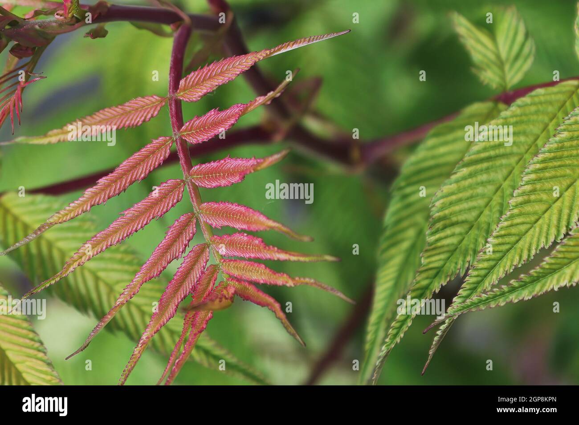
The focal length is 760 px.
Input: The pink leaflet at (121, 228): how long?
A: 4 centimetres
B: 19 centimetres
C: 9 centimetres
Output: A
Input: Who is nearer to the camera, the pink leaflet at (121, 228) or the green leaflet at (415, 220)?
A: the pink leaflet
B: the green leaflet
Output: A
